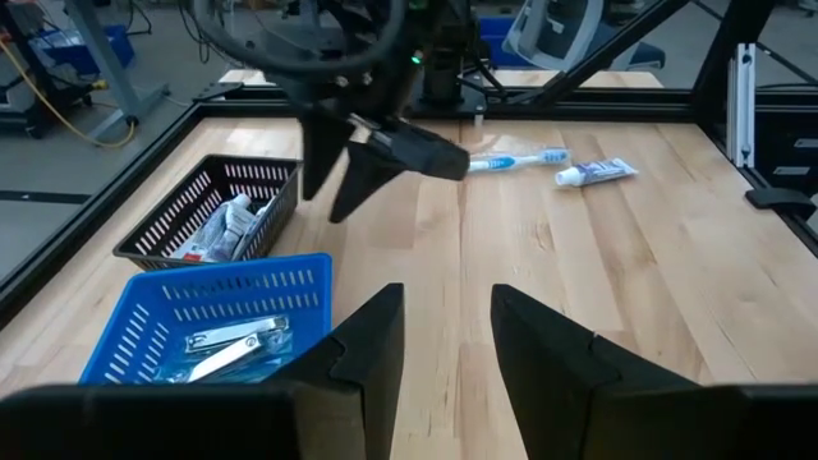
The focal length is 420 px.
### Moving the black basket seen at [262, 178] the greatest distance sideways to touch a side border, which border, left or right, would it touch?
right

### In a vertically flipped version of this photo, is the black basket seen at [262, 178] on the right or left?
left

